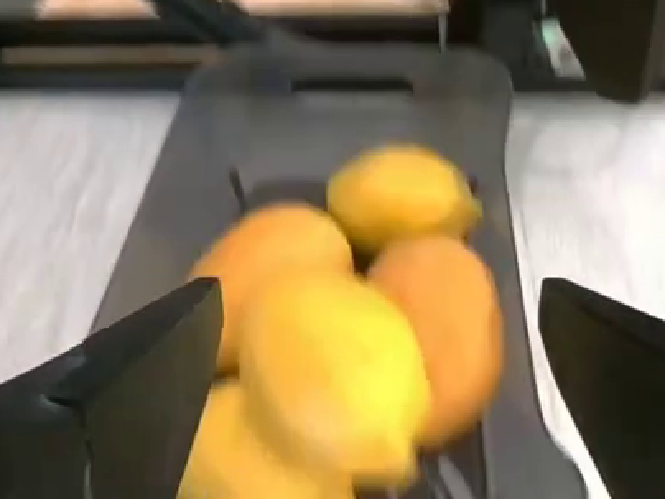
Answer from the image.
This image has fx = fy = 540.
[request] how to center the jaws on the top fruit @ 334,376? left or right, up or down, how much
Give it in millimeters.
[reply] 11 to the left, 34 down
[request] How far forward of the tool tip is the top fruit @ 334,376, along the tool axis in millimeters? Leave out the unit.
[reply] 20
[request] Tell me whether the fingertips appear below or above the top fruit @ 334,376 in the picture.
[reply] above
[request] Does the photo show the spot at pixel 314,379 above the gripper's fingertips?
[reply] no
